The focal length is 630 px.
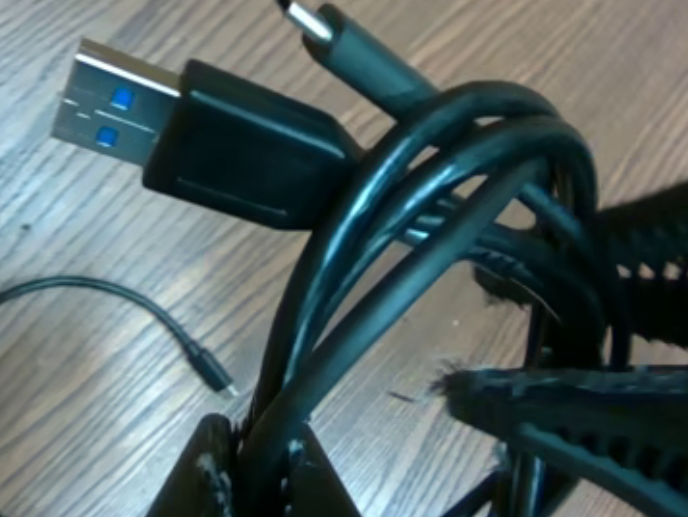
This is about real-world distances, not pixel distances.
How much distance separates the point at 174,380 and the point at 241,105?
245 mm

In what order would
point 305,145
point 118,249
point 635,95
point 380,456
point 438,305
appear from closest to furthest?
point 305,145
point 118,249
point 380,456
point 438,305
point 635,95

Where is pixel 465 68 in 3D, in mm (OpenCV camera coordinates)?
(77, -123, 410)

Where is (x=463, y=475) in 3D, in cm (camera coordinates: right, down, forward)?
(7.0, 12.9, 39.1)

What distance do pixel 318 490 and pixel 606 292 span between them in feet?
0.267

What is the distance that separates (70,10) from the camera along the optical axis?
0.292 metres

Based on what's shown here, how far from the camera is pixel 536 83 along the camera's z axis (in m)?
0.439

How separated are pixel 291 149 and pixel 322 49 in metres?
0.015

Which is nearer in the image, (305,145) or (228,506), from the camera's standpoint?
(228,506)

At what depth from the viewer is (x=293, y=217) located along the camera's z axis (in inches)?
3.90

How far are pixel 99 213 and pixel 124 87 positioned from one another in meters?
0.230

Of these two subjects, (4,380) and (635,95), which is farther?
(635,95)

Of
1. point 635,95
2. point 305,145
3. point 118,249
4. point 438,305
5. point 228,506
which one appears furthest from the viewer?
point 635,95

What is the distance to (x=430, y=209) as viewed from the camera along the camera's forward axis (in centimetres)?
9.3

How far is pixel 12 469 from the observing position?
0.271 meters

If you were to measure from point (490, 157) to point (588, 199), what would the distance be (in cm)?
2.8

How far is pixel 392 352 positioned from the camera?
1.219 ft

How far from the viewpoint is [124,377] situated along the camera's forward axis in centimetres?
29.7

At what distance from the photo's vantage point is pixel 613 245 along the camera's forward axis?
5.23 inches

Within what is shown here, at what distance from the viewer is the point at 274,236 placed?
1.113 feet

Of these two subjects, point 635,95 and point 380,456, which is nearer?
point 380,456

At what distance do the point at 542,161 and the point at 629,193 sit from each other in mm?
414

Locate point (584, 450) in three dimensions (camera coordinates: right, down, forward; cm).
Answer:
(4.5, 3.6, 12.5)
